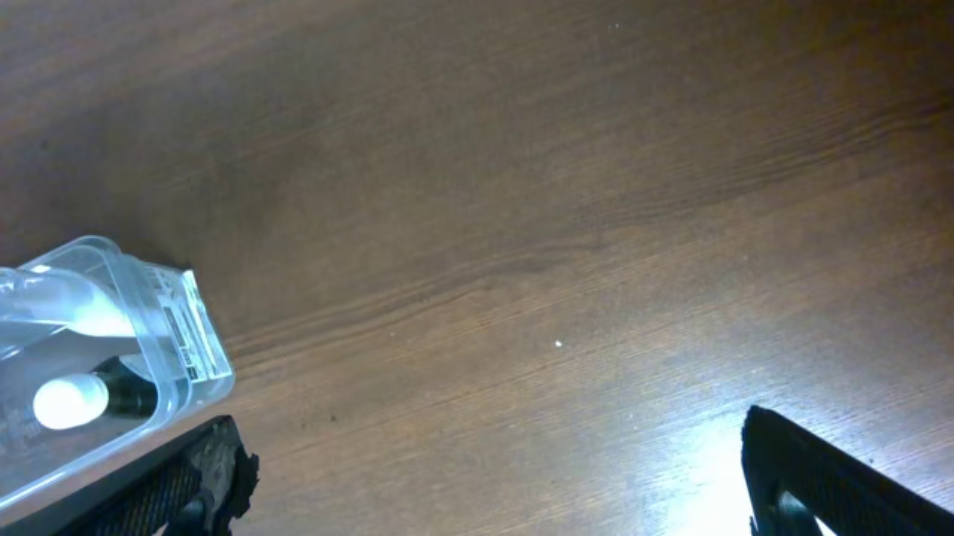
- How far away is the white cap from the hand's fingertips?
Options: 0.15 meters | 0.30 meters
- 0.30 meters
